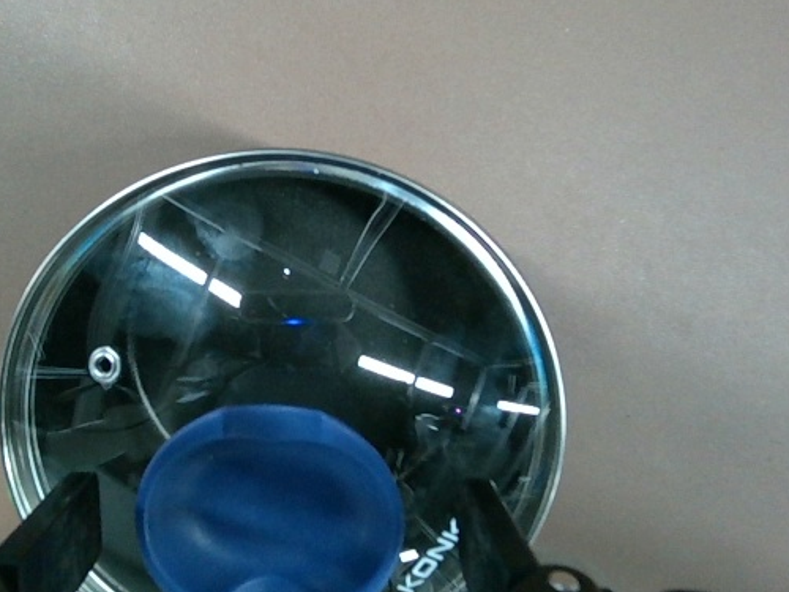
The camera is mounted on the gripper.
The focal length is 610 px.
> How far must I push the gripper forward so the fingertips line up with the lid at pixel (305, 281)? Reply in plain English.
76 mm from the fingertips.
> Alignment to the lid at pixel (305, 281), two components please: lateral and vertical. Reply in plain English.
Jog 5 mm to the right and 56 mm up.
